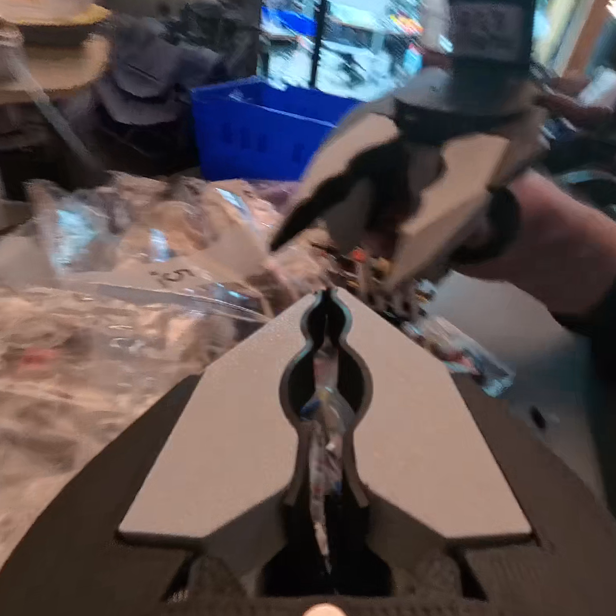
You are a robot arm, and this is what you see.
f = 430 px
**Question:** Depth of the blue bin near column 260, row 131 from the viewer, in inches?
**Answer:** 20 inches

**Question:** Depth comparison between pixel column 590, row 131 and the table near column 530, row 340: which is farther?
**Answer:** Pixel column 590, row 131

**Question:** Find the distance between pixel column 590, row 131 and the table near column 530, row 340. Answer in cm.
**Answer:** 169 centimeters

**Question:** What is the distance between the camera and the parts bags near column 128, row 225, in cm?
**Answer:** 37 centimeters

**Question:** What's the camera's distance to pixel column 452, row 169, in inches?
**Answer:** 8 inches

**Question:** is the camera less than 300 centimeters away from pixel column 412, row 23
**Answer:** No

